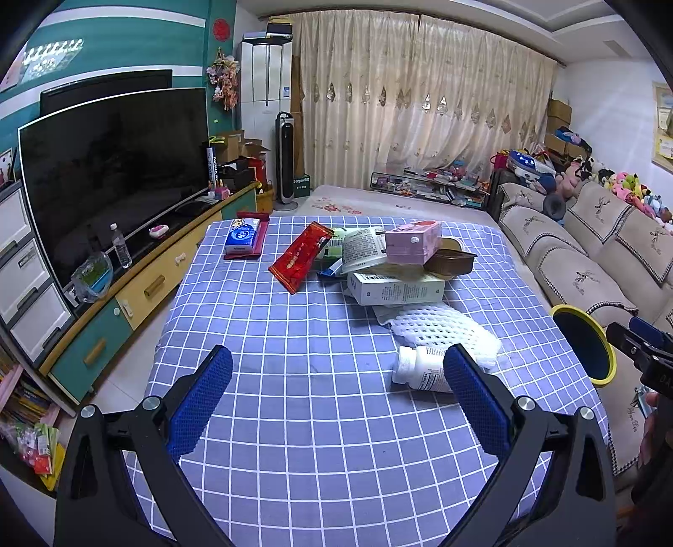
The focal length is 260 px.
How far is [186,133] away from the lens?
140.8 cm

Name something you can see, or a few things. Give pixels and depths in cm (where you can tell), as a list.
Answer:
- small white bottle (416, 368): 23.4 cm
- white box (398, 288): 31.1 cm
- large dark television (113, 177)
- pink carton (414, 242): 29.2 cm
- brown tray (450, 261): 33.1 cm
- white foam net (445, 332)

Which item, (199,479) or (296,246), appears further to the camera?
(296,246)

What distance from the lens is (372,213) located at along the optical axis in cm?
201.4

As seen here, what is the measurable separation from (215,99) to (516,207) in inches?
108.68

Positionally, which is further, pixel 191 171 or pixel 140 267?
pixel 191 171

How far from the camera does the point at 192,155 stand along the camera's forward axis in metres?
1.533

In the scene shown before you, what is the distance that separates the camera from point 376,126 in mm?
2475

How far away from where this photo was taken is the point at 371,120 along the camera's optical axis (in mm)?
2431

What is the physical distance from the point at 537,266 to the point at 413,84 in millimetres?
2182

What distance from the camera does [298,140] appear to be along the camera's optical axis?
2509 mm

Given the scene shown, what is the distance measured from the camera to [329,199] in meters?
2.279

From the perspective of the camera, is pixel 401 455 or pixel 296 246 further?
pixel 296 246

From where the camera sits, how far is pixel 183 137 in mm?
1398

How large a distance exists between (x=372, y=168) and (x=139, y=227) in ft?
7.847

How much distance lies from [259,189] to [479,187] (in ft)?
7.347

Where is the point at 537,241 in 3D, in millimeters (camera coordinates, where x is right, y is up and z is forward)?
(1378, 242, 1344)

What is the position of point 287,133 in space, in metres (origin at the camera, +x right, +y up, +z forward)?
(-0.428, 1.328, 2.106)
